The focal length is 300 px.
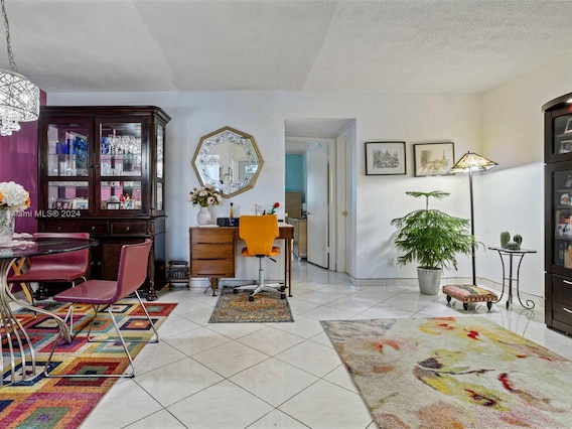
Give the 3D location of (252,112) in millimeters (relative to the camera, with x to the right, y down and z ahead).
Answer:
(-453, -1358, 3935)

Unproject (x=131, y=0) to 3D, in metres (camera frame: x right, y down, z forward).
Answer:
(-1.11, -1.53, 2.09)

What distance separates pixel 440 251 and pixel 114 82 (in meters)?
4.30

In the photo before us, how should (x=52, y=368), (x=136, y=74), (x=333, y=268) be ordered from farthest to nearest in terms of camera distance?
1. (x=333, y=268)
2. (x=136, y=74)
3. (x=52, y=368)

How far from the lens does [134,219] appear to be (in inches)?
131

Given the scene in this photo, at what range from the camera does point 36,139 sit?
352 cm

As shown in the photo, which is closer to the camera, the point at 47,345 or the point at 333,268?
the point at 47,345

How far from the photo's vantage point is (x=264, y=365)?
6.39 ft

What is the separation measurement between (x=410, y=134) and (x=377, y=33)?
177 centimetres

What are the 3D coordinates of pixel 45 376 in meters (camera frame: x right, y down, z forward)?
(-1.45, 0.97, 1.73)

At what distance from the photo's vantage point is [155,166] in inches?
135

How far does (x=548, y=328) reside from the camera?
2629 mm

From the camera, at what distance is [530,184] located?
334cm

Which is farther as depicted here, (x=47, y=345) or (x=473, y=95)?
(x=473, y=95)

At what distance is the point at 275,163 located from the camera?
13.0 ft

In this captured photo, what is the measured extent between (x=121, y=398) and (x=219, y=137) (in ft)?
10.2

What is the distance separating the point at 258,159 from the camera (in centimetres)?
394

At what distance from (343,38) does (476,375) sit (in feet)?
9.02

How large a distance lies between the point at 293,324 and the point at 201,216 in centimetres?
178

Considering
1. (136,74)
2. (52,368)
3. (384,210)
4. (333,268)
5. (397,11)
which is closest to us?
(52,368)

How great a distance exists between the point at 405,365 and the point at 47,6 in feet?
11.7

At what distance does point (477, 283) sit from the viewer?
406 cm

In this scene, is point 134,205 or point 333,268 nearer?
point 134,205
